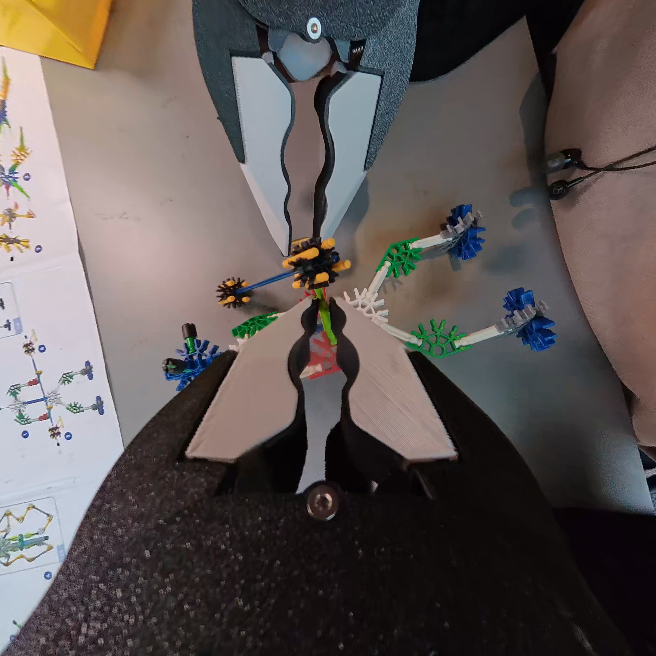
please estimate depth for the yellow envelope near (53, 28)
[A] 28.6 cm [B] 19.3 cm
B
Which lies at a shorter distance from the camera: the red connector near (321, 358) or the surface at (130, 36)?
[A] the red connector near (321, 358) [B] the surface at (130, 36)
A
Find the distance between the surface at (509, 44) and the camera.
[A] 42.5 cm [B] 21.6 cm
B
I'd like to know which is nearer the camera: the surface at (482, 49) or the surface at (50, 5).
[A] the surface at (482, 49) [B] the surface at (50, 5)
B
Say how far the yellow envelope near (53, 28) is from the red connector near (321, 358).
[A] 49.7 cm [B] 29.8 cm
B
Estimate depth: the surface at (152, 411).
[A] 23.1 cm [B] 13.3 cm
A
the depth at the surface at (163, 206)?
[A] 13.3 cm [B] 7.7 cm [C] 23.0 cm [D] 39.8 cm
C
